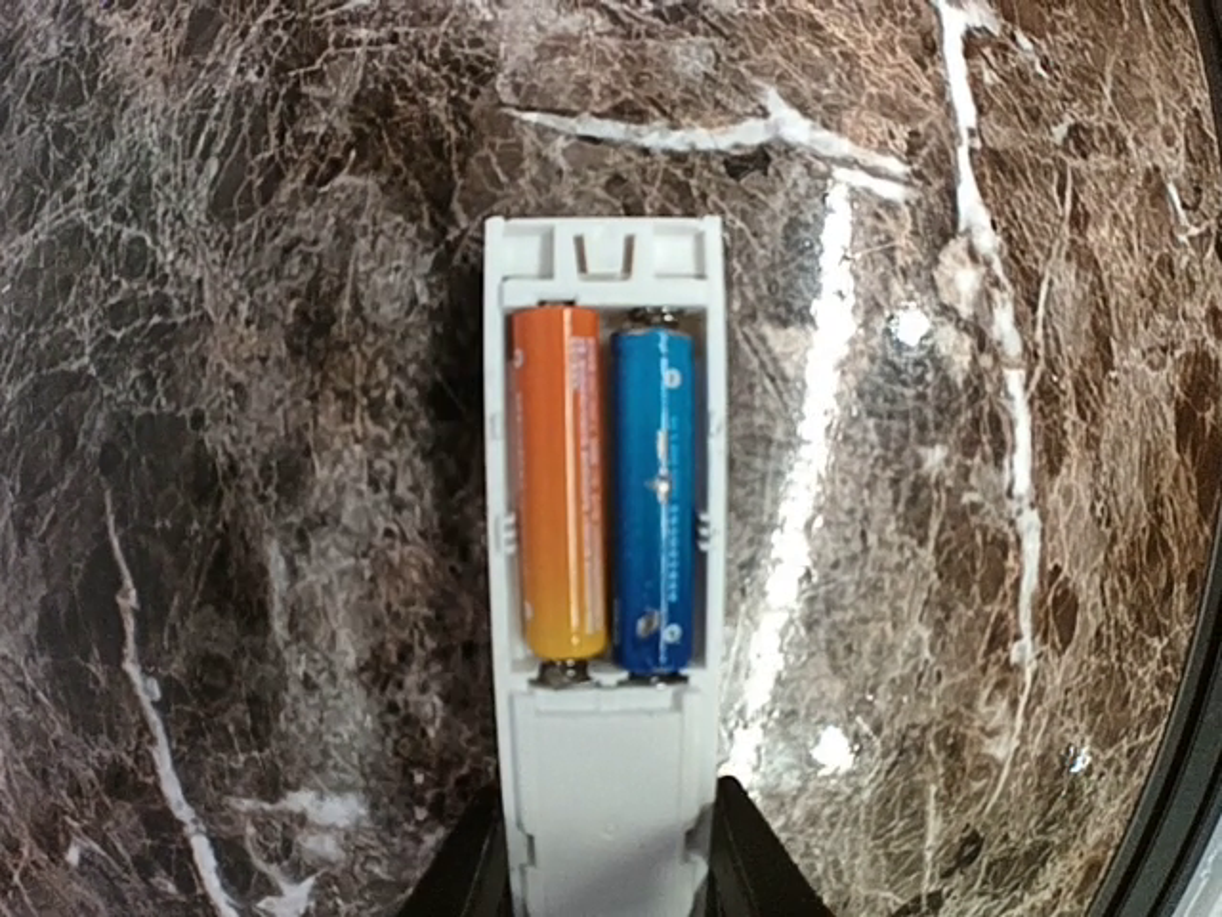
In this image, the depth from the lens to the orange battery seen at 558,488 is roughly 7.4 cm.
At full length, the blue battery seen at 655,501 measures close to 4.2 cm.
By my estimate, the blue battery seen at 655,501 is 7.6 cm from the camera.
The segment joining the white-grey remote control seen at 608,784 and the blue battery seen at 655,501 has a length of 3.7 cm.
